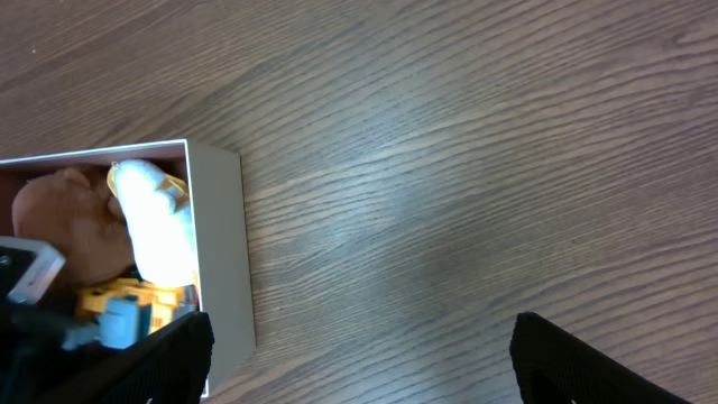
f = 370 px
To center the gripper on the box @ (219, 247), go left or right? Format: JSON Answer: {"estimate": "left"}
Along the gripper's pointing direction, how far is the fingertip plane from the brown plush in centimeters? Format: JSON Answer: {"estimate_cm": 18.8}
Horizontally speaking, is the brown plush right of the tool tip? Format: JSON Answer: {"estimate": false}
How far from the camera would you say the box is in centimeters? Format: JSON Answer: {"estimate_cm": 30.0}
